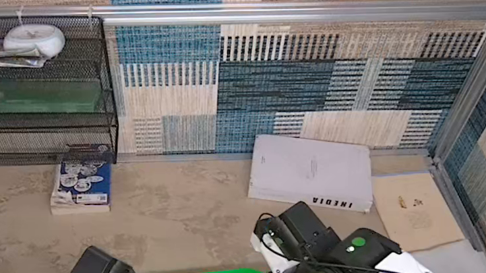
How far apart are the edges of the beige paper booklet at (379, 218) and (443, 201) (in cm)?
16.2
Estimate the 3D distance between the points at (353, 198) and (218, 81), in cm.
39.5
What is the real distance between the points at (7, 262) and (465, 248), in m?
0.960
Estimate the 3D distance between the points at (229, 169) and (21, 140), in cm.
50.6
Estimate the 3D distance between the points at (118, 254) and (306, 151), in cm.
50.9
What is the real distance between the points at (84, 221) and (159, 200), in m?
0.177
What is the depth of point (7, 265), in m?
1.041
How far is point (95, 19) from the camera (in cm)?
93.9
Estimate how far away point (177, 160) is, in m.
1.247
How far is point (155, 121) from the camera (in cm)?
119.3
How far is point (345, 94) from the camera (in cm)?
115.1
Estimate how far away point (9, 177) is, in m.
1.209
